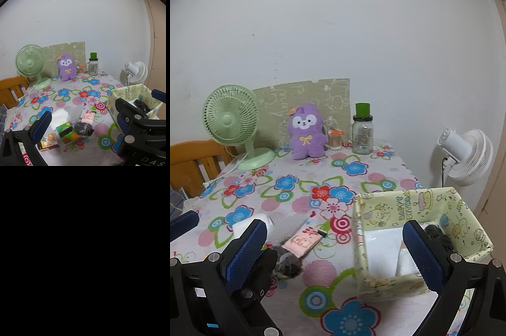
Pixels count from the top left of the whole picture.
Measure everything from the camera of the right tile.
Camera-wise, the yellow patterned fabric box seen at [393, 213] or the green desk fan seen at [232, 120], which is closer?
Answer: yellow patterned fabric box
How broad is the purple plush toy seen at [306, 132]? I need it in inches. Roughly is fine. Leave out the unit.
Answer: 5
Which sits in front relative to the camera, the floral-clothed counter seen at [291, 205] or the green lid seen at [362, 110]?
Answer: floral-clothed counter
